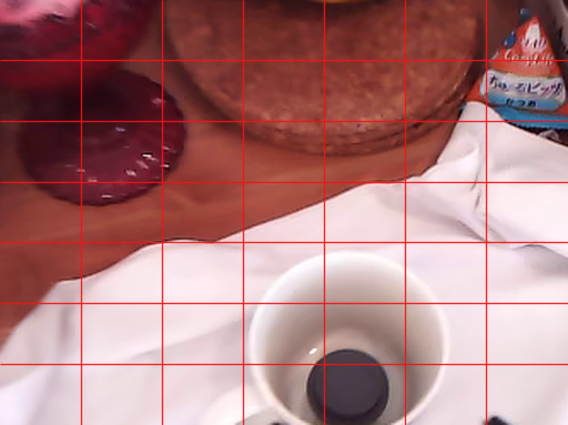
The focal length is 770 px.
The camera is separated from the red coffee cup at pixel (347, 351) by 36 cm.
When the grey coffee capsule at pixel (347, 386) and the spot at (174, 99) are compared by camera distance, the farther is the spot at (174, 99).
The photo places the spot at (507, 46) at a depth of 43 cm.
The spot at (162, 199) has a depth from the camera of 44 cm.
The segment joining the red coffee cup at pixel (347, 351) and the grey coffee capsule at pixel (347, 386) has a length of 2 cm.
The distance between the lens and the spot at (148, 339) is 39 cm.
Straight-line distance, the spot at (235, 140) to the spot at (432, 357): 20 cm.
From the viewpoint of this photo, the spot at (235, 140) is 46 cm away.
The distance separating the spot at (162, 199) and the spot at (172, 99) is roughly 7 cm.
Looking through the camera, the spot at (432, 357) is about 32 cm away.
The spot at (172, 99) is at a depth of 47 cm.
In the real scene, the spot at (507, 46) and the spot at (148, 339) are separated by 25 cm, point to point.
